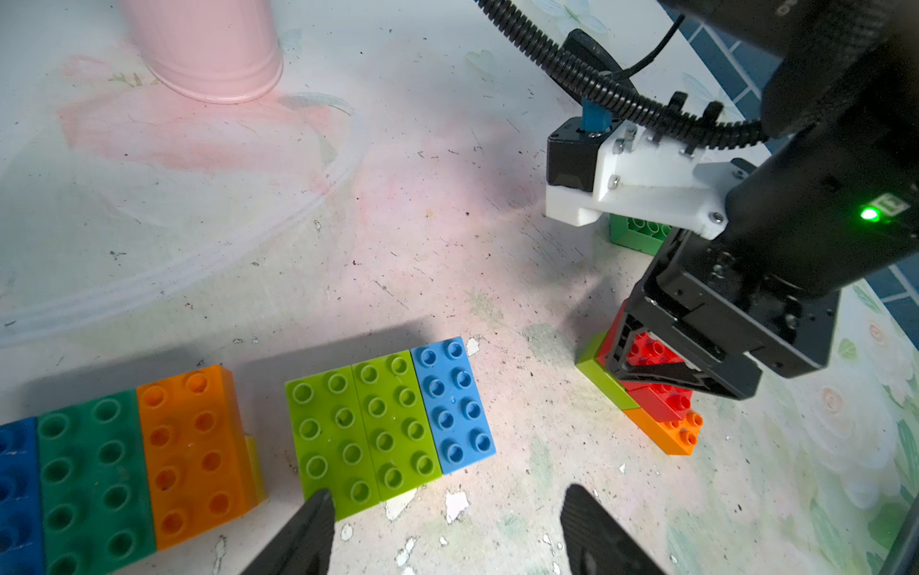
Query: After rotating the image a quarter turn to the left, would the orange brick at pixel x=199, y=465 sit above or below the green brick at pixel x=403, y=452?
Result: below
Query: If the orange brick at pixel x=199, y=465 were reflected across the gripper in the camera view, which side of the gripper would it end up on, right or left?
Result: right
